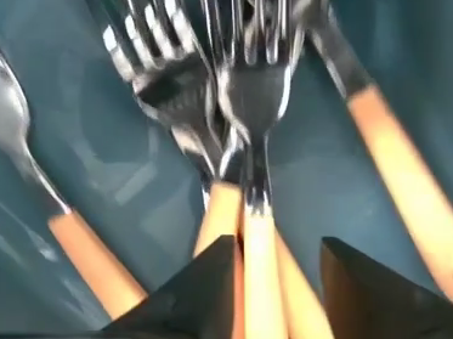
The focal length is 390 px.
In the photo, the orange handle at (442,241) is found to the right of the gripper.
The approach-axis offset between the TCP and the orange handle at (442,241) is 3 centimeters.
